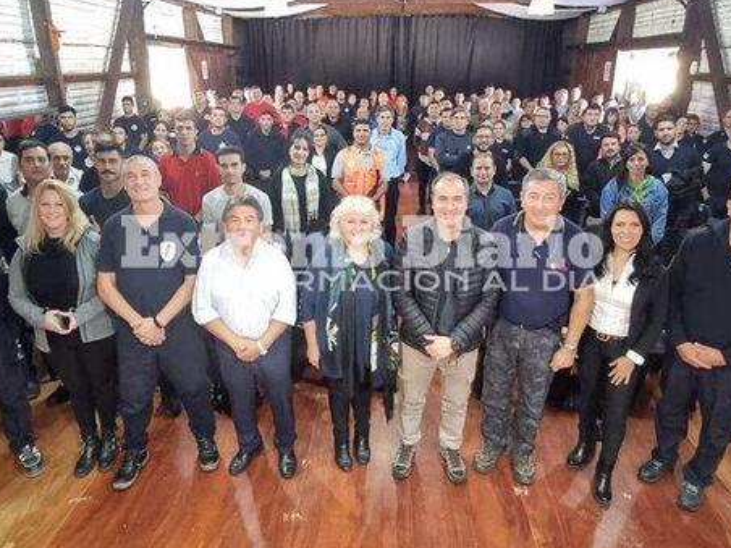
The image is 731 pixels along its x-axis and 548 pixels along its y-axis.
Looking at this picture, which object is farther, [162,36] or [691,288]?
[162,36]

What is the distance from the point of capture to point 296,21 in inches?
723

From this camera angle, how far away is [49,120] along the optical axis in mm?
6422

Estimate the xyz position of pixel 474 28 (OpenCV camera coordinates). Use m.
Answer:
(3.88, -8.74, 18.03)

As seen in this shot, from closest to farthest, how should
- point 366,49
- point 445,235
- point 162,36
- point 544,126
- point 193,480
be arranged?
point 445,235 → point 193,480 → point 544,126 → point 162,36 → point 366,49

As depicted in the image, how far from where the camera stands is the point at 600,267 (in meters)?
2.71

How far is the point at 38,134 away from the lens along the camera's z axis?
5.91 m

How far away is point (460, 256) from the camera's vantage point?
260 cm

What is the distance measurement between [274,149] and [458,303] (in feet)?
15.8

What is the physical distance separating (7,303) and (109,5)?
8.55m

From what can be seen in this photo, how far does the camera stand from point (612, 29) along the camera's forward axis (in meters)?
13.0

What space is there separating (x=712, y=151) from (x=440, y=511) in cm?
554

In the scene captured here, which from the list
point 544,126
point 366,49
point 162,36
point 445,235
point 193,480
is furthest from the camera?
point 366,49

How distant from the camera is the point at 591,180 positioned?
17.4ft

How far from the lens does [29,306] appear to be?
2714 mm

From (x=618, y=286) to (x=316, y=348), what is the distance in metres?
1.61

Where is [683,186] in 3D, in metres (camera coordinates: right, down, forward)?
(3.31, -0.92, 5.36)

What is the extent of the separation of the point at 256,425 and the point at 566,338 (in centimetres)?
192

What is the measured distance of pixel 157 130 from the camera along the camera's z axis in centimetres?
606

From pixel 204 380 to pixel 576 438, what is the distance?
246 centimetres

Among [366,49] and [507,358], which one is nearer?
[507,358]

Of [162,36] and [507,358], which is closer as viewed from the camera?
[507,358]

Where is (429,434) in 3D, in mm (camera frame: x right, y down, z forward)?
(429, 1070, 3524)
